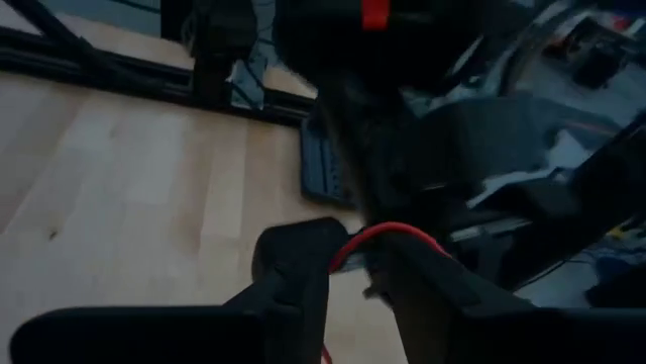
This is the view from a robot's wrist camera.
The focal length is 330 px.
Q: the depth at pixel (42, 112)?
A: Close to 40.1 cm.
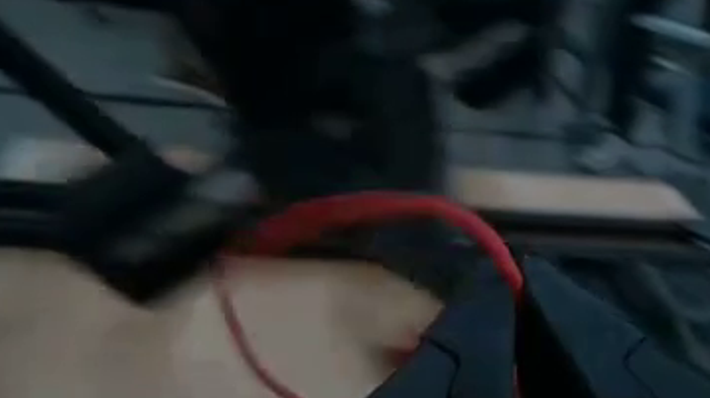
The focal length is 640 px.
Q: the depth at the table @ (71, 389)?
A: Close to 44.1 cm.
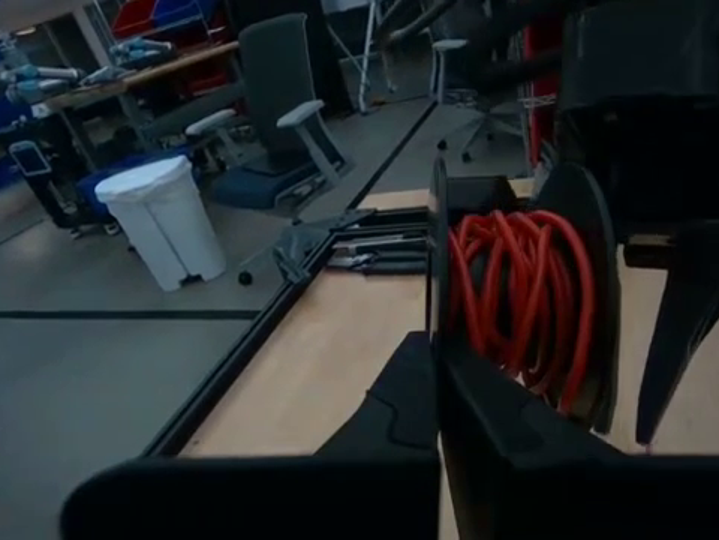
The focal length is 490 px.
Q: the depth at pixel (128, 102)?
A: Close to 314.7 cm.
